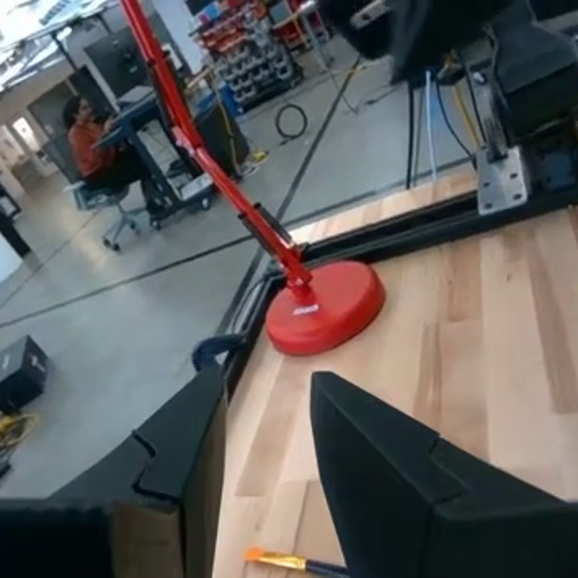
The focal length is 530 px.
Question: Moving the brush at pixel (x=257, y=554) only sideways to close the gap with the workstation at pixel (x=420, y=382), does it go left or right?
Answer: right

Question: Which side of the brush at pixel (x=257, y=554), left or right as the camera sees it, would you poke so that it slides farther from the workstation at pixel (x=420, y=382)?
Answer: right

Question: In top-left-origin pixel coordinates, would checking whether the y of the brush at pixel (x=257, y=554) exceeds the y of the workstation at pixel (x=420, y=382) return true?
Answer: yes

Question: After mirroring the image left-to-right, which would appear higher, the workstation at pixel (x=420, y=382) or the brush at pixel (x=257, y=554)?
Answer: the workstation

